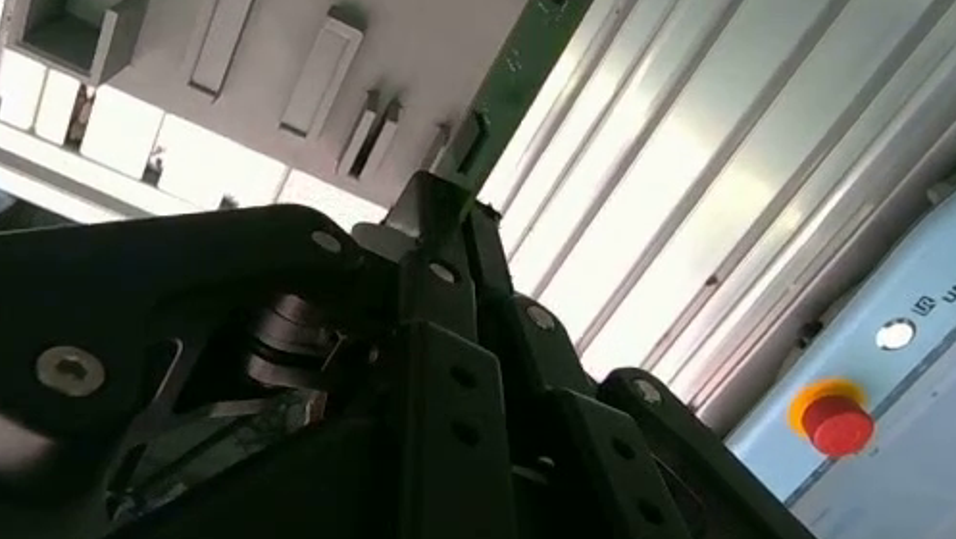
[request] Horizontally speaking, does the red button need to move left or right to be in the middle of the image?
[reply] left
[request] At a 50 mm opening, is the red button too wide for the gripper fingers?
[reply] no
